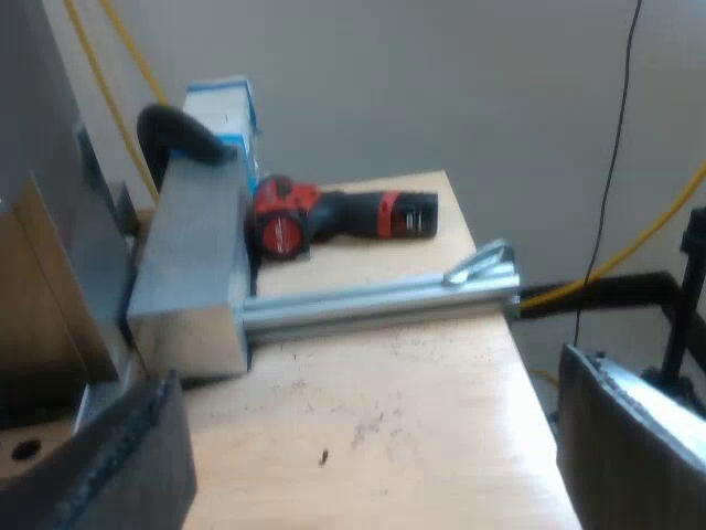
true distance the surface at (259, 86) to the surface at (507, 120) (feet) = 1.5
sensor-to-surface at (481, 137) distance (feet) = 4.2
the surface at (688, 78) camera distance (feet) = 4.1
distance camera to the aluminium rail seen at (375, 300) (feet) = 1.9
